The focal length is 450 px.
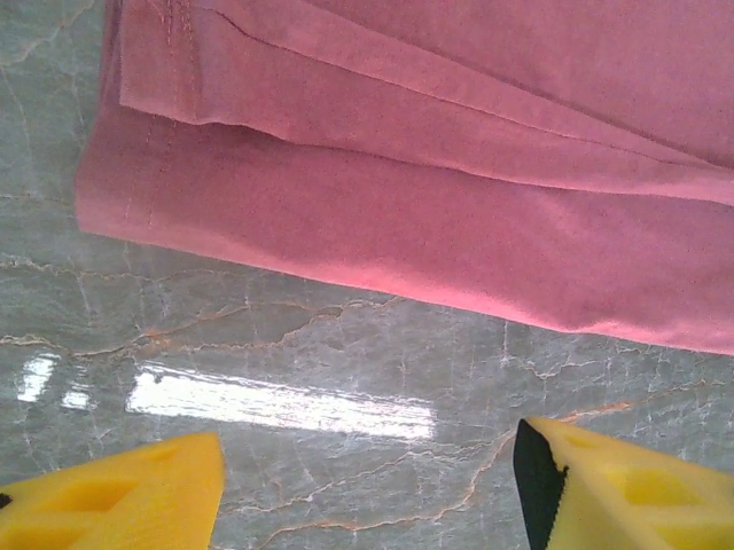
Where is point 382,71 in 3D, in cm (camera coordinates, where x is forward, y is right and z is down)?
(16.3, 0.8, -7.4)

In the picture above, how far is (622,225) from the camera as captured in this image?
20.9 cm

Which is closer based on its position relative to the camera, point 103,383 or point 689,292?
point 103,383

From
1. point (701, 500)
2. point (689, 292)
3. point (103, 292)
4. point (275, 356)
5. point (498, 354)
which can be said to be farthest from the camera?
point (689, 292)

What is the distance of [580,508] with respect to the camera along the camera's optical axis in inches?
2.63

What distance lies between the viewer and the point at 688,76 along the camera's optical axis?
7.87 inches

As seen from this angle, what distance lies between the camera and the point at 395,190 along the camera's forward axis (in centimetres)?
17.6

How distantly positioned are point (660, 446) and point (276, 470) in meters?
0.216

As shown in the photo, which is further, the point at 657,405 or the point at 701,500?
the point at 657,405

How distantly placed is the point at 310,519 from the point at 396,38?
0.203 meters

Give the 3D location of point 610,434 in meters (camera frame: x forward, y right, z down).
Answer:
(0.240, 0.134, 0.085)

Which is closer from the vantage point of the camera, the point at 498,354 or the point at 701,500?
the point at 701,500

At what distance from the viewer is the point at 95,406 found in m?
0.164

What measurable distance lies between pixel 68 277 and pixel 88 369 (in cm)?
3.4

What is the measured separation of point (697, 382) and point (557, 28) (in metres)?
0.206

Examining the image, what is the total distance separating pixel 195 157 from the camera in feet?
0.504

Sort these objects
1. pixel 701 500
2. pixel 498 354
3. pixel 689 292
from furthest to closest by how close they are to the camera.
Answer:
pixel 689 292, pixel 498 354, pixel 701 500

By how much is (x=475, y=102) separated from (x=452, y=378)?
0.387ft

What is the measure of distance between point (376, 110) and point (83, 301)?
12.4 cm

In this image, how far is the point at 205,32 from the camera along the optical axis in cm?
14.5

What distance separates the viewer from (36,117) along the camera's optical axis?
139mm

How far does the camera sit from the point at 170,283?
0.161m

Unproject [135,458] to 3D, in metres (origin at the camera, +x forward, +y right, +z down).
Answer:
(0.075, -0.038, 0.031)
